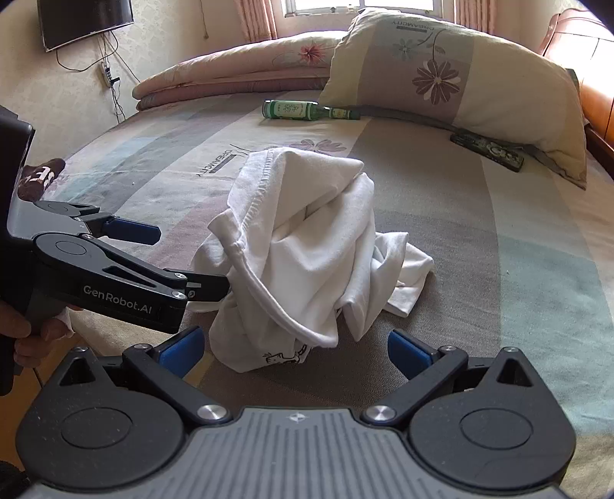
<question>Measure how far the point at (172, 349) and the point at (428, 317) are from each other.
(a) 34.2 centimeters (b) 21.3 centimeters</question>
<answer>(b)</answer>
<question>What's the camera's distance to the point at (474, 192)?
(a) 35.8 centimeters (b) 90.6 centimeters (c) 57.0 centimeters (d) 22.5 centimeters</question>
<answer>(a)</answer>
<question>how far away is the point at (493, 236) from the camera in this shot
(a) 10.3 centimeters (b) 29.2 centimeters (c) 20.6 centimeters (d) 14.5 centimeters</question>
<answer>(b)</answer>
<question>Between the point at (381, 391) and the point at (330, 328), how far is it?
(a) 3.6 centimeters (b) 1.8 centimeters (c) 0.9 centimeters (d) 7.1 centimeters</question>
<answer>(d)</answer>
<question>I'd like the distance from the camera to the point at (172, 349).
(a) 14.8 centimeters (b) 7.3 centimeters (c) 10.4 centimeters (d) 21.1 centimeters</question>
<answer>(c)</answer>
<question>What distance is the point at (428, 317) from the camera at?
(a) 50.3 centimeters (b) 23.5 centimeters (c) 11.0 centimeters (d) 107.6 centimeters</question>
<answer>(b)</answer>
